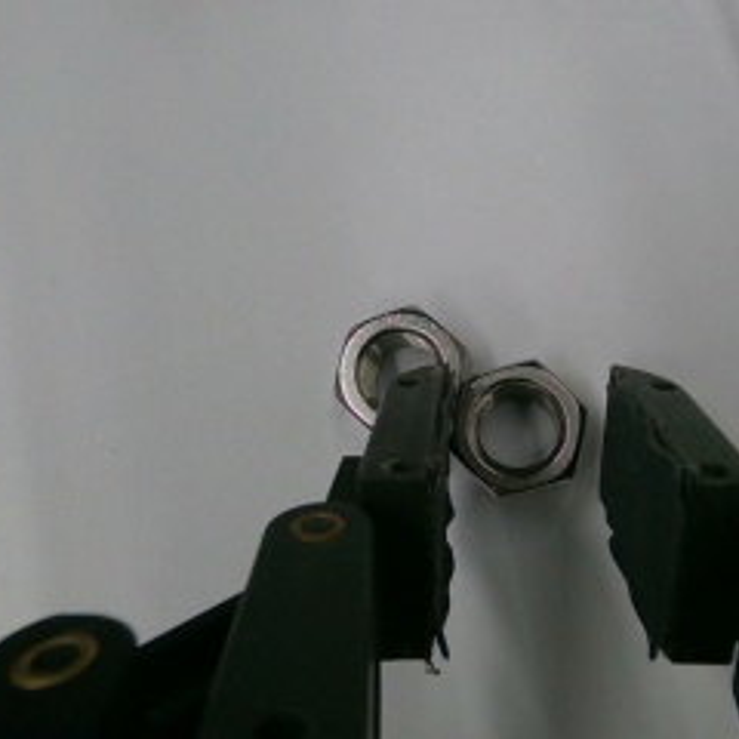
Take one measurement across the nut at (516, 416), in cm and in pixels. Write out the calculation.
Real size ≈ 1.7 cm
Edge pixels: (504, 367), (534, 487)
Apparent size = √((534 - 504)² + (487 - 367)²) = 124 px
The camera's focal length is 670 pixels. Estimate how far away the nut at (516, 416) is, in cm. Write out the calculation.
Distance from the camera = focal length × real size / apparent size = 670 × 1.7 / 124 = 9.2 cm
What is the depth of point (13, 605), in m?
0.125
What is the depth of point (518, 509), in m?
0.117
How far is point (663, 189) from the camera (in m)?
0.125
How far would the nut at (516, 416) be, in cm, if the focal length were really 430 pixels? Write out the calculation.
Distance from the camera = focal length × real size / apparent size = 430 × 1.7 / 124 = 5.9 cm
